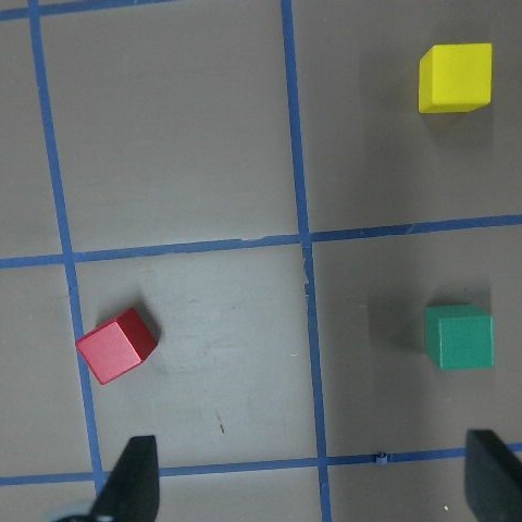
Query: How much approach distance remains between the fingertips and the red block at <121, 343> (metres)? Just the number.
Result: 0.309
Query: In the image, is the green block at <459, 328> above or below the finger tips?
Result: above
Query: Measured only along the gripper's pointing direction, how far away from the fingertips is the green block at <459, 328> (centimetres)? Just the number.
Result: 29.5
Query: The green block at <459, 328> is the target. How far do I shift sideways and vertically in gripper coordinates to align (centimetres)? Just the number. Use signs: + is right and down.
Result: (+16.1, +3.4)
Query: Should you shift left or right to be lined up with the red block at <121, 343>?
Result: left
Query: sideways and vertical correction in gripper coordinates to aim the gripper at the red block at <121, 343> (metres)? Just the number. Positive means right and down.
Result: (-0.151, +0.051)
